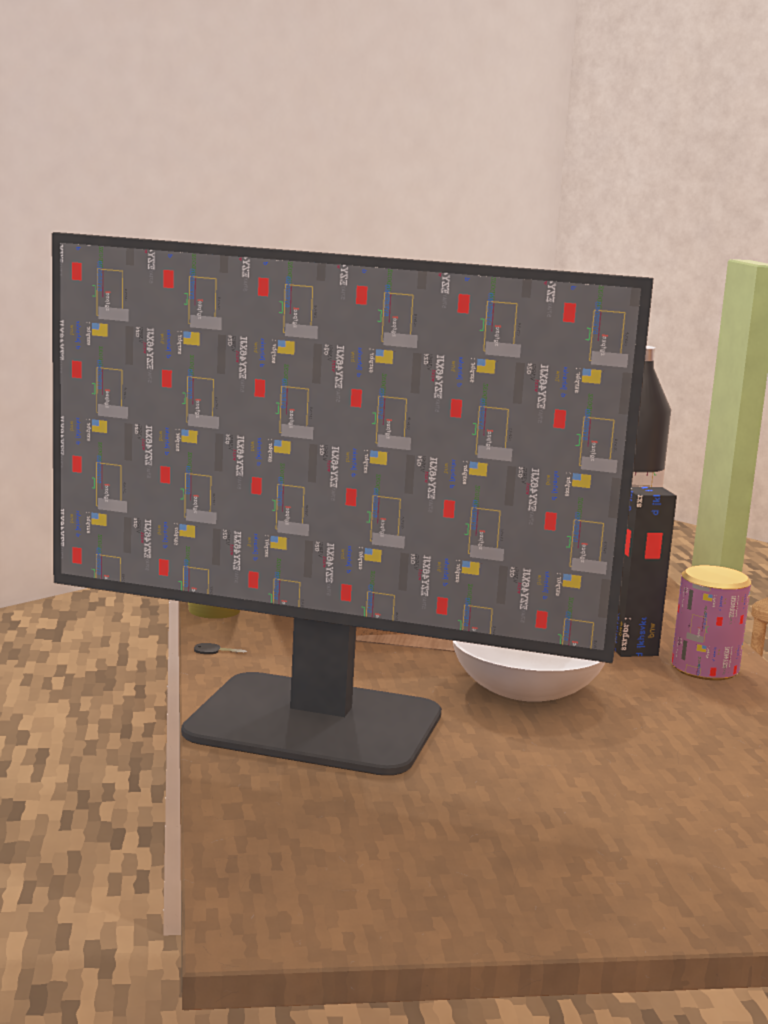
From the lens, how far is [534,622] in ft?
3.973

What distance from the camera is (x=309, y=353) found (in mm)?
1208

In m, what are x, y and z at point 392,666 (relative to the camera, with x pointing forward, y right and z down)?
(1.457, 0.009, 0.166)

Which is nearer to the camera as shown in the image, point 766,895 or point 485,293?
point 766,895

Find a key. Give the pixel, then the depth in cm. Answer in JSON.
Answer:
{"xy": [214, 649], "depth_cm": 146.8}

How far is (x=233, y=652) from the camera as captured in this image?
146.7 centimetres

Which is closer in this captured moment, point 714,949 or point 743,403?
point 714,949

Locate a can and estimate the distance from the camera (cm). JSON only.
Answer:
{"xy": [710, 622], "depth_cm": 145.1}

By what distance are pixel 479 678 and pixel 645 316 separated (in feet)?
1.398

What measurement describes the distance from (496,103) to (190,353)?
4.248 m

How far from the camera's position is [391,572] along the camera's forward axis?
1.235 metres

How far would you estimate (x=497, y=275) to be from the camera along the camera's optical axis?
3.770 feet

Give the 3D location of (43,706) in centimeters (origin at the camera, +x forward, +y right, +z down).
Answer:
(332.4, -83.4, 47.7)

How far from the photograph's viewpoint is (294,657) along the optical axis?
129.2 cm

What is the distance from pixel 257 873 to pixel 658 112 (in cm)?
476.0

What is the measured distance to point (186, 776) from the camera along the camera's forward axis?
46.22 inches

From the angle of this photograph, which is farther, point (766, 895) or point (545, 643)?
point (545, 643)

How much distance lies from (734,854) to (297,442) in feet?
1.685

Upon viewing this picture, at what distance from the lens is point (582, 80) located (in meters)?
5.470
